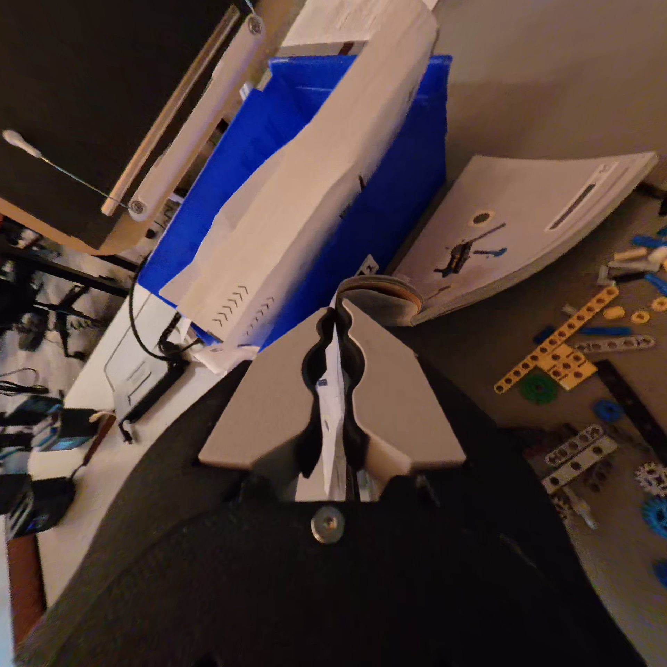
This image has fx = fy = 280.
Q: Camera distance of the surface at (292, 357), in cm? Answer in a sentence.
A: The z-distance from the camera to the surface at (292, 357) is 9.7 centimetres.
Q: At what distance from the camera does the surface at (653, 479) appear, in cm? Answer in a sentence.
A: Measured from the camera, the surface at (653, 479) is 16.2 centimetres away.
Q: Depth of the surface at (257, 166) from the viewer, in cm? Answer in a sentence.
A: From where the picture was taken, the surface at (257, 166) is about 32.9 centimetres away.
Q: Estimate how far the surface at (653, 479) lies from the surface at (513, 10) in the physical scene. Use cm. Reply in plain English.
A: Straight-line distance, the surface at (513, 10) to the surface at (653, 479): 43.3 centimetres.
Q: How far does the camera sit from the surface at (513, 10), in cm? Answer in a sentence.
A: The estimated depth of the surface at (513, 10) from the camera is 28.6 centimetres.
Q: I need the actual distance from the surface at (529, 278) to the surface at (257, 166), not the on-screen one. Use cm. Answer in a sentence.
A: The vector from the surface at (529, 278) to the surface at (257, 166) has a length of 30.8 centimetres.
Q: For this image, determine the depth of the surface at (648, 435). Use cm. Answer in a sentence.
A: From the lens, the surface at (648, 435) is about 16.7 centimetres away.
